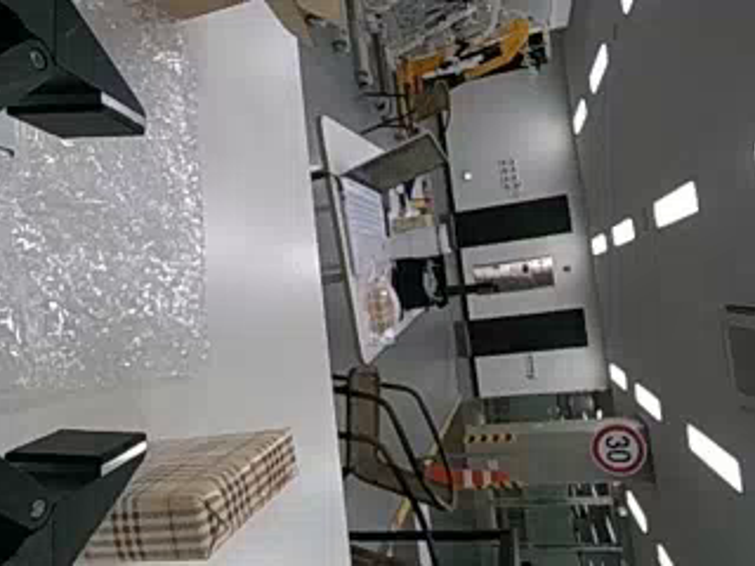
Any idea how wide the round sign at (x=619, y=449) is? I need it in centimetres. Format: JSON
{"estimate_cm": 45.3}

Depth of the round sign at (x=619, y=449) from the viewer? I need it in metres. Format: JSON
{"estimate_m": 4.508}

